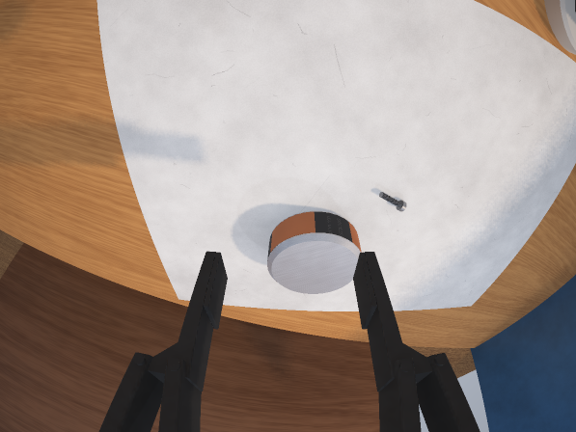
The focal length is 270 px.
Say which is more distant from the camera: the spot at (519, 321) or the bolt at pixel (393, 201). spot at (519, 321)
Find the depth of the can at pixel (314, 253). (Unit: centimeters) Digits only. 21.9
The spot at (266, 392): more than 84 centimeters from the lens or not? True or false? False.
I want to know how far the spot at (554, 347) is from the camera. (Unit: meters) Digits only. 0.313
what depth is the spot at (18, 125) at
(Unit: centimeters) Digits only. 16.9
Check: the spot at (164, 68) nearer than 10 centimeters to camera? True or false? False.
